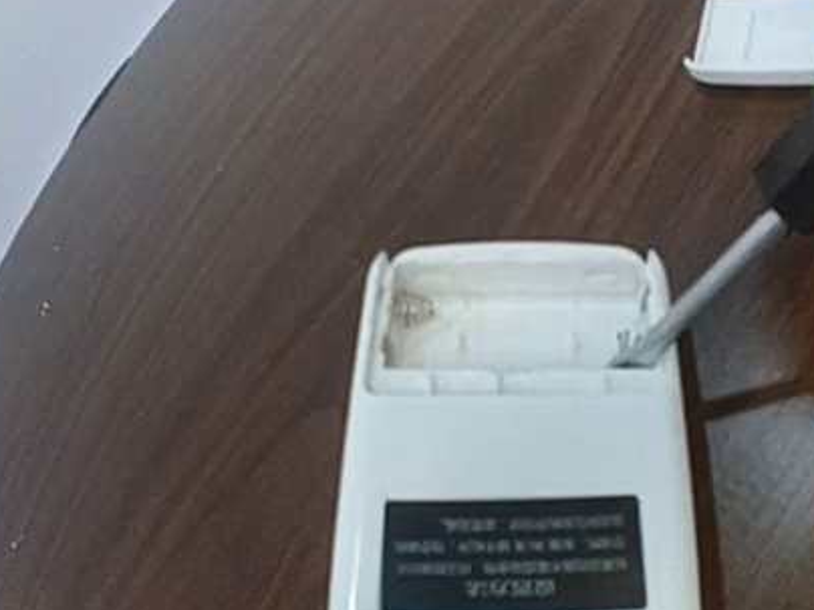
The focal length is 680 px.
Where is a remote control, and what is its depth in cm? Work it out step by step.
Position in the image: (508, 443)
Opposite edges: (335, 528), (694, 528)
Span in the image = 694 - 335 = 359 px
Physical span ≈ 5.3 cm
Distance = focal length · physical span / span in the image = 680 · 5.3 / 359 = 10.0 cm
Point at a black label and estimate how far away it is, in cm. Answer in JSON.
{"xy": [514, 556], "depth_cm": 9.2}
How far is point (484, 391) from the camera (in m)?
0.106
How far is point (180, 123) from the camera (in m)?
0.308
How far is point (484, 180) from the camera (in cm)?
17.6
